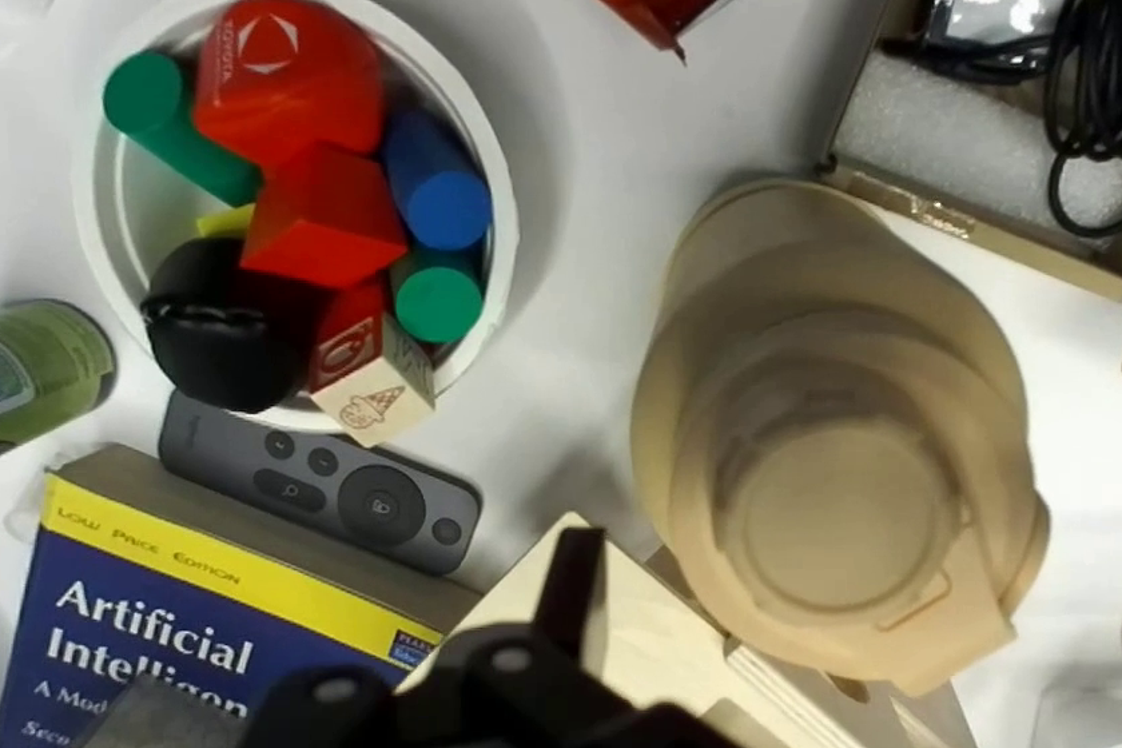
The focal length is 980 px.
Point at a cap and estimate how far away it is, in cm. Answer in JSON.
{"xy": [843, 513], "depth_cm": 15.9}
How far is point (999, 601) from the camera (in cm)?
18.8
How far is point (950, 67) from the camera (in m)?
0.352
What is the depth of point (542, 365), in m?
0.422
